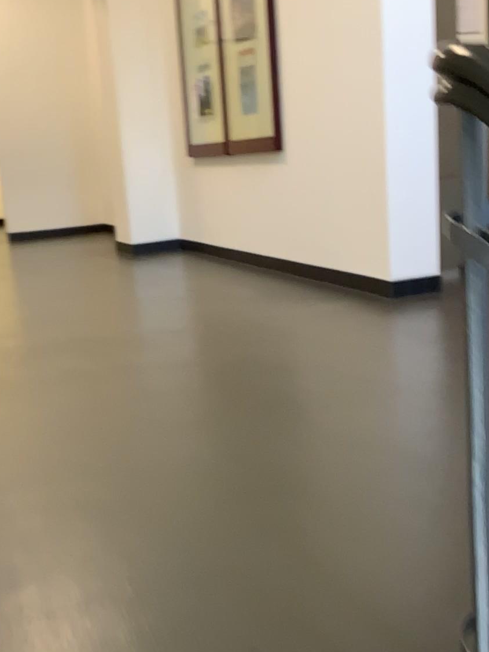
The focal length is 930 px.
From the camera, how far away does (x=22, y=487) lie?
252cm

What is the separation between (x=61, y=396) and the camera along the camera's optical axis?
3.43m

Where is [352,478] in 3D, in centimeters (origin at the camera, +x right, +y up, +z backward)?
(28, -40, -242)

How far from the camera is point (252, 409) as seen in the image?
3119 millimetres

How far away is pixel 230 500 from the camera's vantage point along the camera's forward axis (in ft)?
7.65

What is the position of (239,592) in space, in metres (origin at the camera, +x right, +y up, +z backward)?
(-0.01, -0.52, -1.83)

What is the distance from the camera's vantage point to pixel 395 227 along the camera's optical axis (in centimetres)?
486

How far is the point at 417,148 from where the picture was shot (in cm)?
477

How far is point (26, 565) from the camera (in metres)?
2.01

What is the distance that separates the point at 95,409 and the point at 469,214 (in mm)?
2286

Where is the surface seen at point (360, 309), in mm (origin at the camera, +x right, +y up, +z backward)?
(571, 79, -4636)

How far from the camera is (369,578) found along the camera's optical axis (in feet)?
6.07

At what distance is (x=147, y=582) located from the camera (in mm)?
1890
